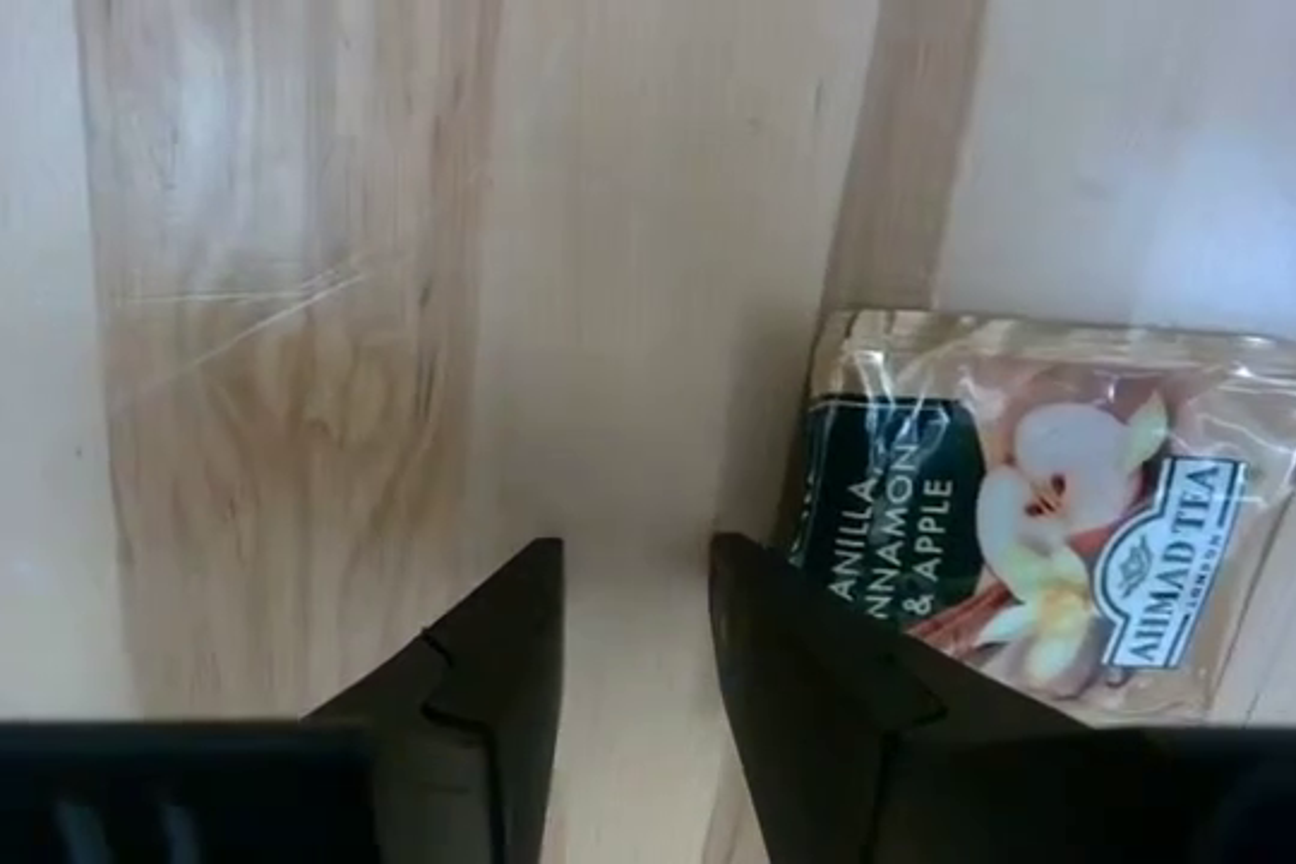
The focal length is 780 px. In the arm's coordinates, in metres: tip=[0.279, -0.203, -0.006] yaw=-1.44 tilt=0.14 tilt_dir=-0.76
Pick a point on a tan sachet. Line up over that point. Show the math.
Tan sachet: pixel (1050, 466)
Where the gripper would land: (637, 564)
Error right in the image ≈ 0.060 m
Error up in the image ≈ 0.013 m
Image right, in the arm's axes = (cos(yaw), sin(yaw)) = (cos(-1.44), sin(-1.44)) = (0.130, -0.991)
Image up, in the arm's axes = (-sin(yaw), cos(yaw)) = (0.991, 0.130)
Move = error right × image right + error up × image up = 0.060 × (0.130, -0.991) + 0.013 × (0.991, 0.130) = (0.021, -0.058) m
New position = tip + move = (0.279, -0.203) + (0.021, -0.058) = (0.300, -0.261) m
Distance to move = √(0.021² + (-0.058)²) = 0.062 m
Already lined up (within 0.02 m)? 0.062 ≥ 0.02, so no
